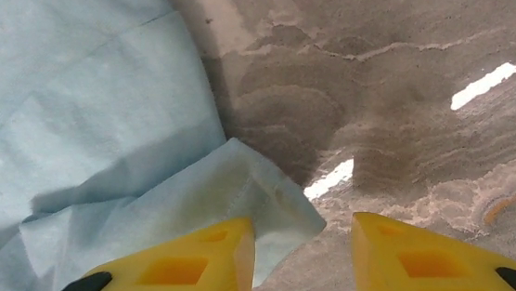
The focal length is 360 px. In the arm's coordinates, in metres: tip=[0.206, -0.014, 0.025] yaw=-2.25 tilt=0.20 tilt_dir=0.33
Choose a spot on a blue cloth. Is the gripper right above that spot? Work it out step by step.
Blue cloth: at (118, 164)
Spot straight below the gripper: (307, 209)
Offset right in the image ≈ -0.056 m
Offset up in the image ≈ 0.011 m
Image right, in the arm's axes = (cos(yaw), sin(yaw)) = (cos(-2.25), sin(-2.25)) = (-0.628, -0.778)
Image up, in the arm's axes = (-sin(yaw), cos(yaw)) = (0.778, -0.628)
Move = offset right × image right + offset up × image up = -0.056 × (-0.628, -0.778) + 0.011 × (0.778, -0.628) = (0.044, 0.037) m
Goal = tip + move = (0.206, -0.014) + (0.044, 0.037) = (0.250, 0.023) m
Length of the move = √(0.044² + 0.037²) = 0.057 m
Lined up (within 0.02 m)? 0.057 ≥ 0.02, so no
